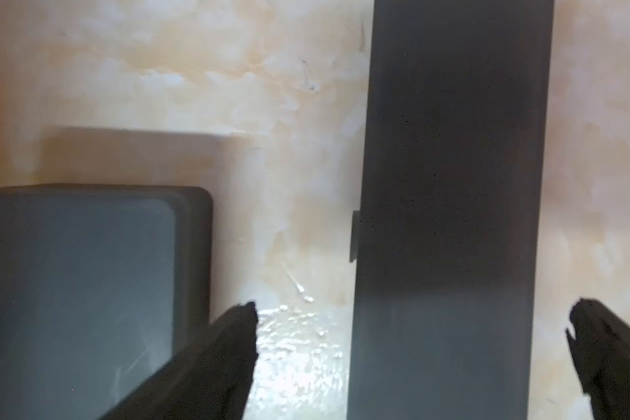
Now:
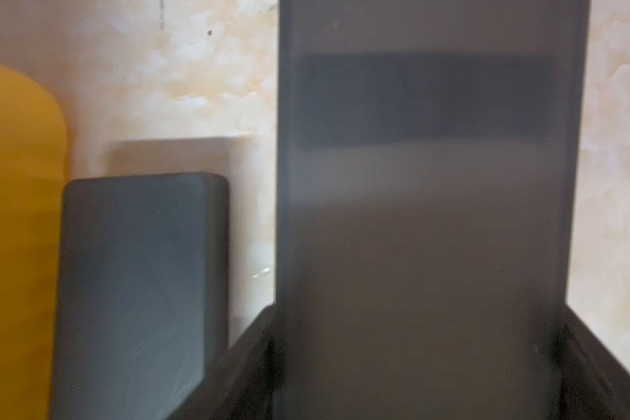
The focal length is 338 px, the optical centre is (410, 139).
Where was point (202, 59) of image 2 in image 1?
[179, 17]
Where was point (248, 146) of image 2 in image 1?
[242, 150]
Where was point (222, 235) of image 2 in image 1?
[200, 282]
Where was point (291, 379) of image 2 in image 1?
moved
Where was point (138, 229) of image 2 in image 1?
[74, 274]
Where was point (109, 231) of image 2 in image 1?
[29, 274]
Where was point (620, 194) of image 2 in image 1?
out of view
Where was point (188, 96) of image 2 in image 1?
[158, 69]
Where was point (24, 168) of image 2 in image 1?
out of view
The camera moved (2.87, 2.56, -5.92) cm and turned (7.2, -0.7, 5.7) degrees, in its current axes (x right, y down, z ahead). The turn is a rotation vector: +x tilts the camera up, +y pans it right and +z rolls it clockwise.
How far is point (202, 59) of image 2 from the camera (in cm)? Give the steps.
Same point in image 1: (179, 17)
Lens distortion: small, but non-square pixels can throw off triangulation
Depth: about 20.6 cm
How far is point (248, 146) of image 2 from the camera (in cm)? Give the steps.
Same point in image 1: (242, 150)
Lens distortion: small
Without the rotation = (242, 150) rotated by (-7.2, 0.7, -5.7) degrees = (249, 209)
Parallax in y = 209 - 146 = 63 px
Pixels from centre = 209 - 139 = 70 px
Depth = (focal length * move down - pixels from centre * move ahead) / parallax = (338 * 2.56 - 70 * (-5.92)) / 63 = (865.28 - (-414.4)) / 63 = 1279.68 / 63 = 20.3 cm
